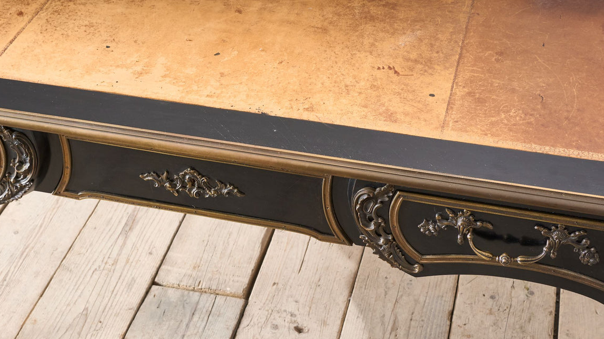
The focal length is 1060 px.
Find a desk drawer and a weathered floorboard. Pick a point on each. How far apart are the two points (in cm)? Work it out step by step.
Desk drawer: at (495, 238), depth ~ 157.1 cm
Weathered floorboard: at (214, 256), depth ~ 240.3 cm
Difference across the image ~ 53.5 cm
Depth difference = 240.3 - 157.1 = 83.2 cm
Straight-line distance = sqrt(difference across the image**2 + depth difference**2) = sqrt(53.5**2 + 83.2**2) = 98.9 cm
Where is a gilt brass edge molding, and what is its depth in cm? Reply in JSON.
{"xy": [518, 214], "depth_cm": 151.5}
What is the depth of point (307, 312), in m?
2.281
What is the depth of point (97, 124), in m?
1.548
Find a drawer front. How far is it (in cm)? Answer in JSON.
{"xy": [199, 188], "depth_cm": 164.3}
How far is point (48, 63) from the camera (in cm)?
164.7
